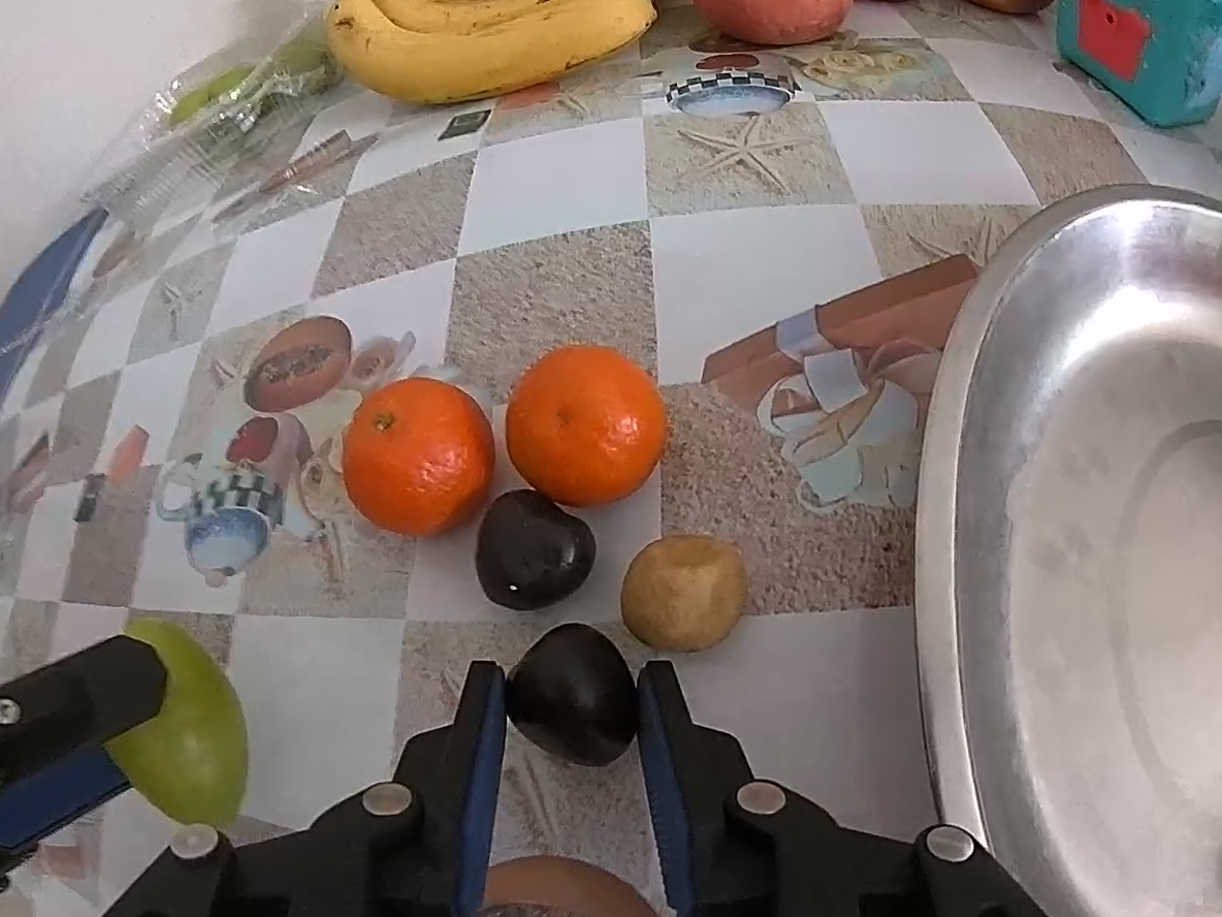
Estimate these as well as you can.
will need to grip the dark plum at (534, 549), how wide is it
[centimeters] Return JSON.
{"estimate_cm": 2.6}
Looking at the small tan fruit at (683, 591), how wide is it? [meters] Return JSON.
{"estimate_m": 0.026}
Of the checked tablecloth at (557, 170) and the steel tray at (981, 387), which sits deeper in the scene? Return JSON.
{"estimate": "checked tablecloth"}
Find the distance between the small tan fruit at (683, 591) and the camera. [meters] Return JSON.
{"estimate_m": 0.120}
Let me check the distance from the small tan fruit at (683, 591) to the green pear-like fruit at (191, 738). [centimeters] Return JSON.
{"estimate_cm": 11.0}
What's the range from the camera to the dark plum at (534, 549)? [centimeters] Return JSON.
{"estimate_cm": 13.6}
